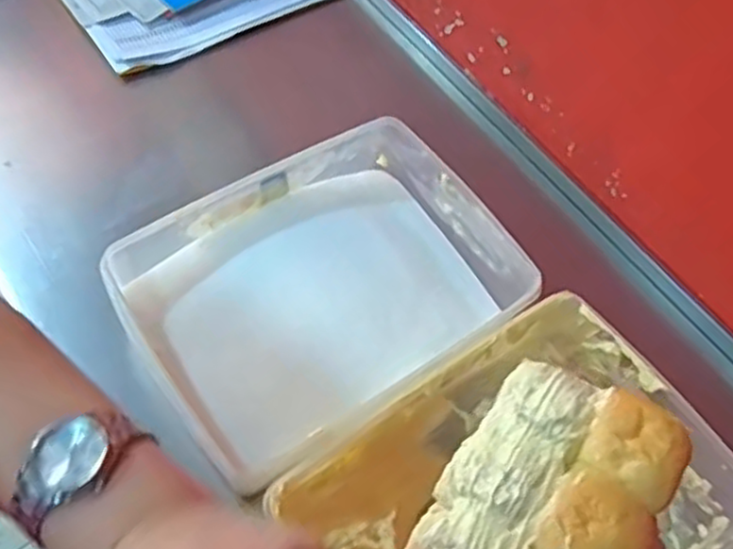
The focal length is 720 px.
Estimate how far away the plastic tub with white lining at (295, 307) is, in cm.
67.3
